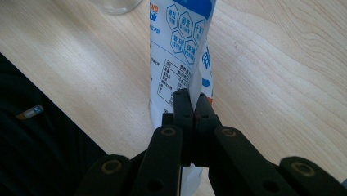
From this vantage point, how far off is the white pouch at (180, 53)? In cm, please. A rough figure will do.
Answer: 11
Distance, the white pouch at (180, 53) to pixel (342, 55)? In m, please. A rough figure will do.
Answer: 0.23
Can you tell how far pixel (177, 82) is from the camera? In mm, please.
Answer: 127
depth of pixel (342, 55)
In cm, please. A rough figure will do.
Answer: 22
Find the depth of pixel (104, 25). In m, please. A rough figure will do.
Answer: 0.22
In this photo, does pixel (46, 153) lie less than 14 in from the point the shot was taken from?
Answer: yes
